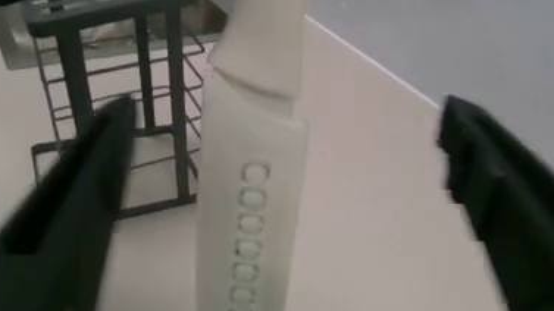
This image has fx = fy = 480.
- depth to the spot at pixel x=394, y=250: 48.6 cm
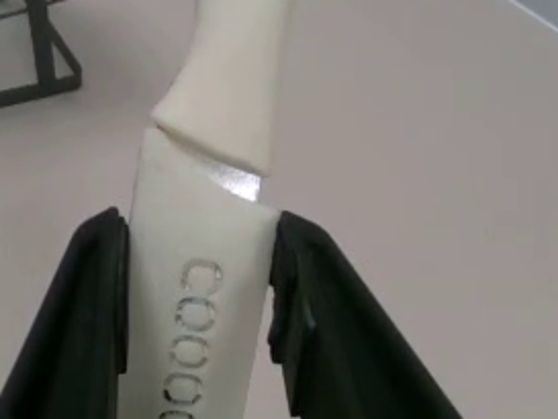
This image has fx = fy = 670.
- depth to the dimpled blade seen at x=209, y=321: 12.4 cm
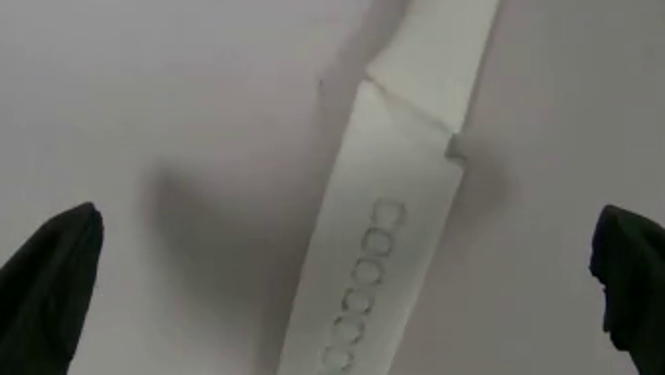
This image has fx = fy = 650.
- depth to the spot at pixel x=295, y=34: 15.3 cm
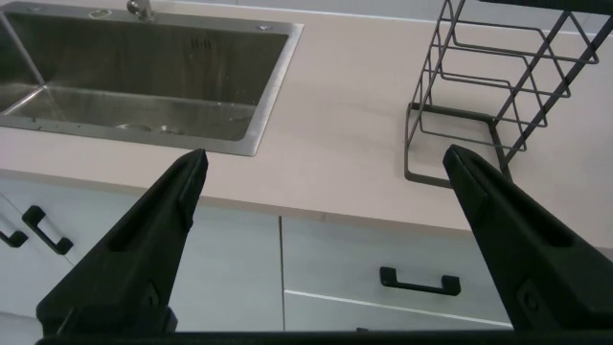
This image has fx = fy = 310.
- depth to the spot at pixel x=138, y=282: 7.3 cm
